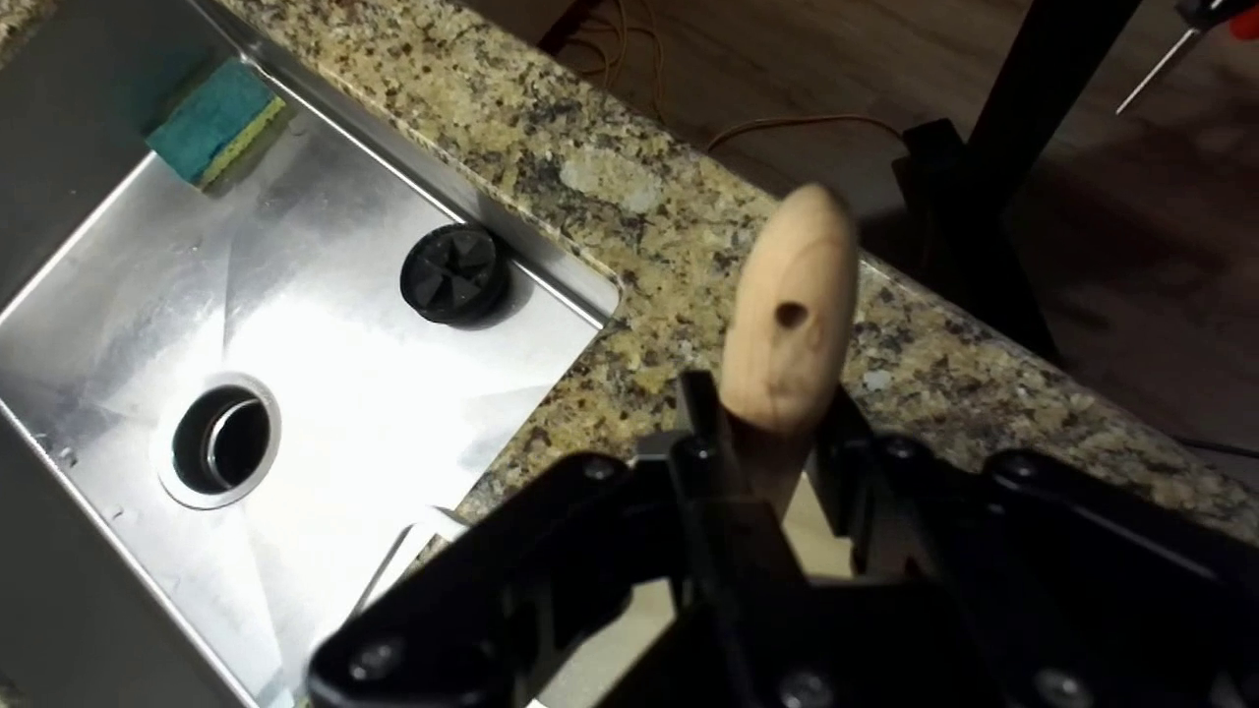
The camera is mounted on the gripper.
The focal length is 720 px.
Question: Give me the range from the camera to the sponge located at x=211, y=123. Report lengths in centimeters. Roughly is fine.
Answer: The camera is 65 cm from the sponge located at x=211, y=123.

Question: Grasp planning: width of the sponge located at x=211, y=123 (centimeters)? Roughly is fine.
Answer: That'd be about 8 cm.

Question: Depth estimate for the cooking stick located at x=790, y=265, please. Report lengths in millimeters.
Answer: Around 145 mm.

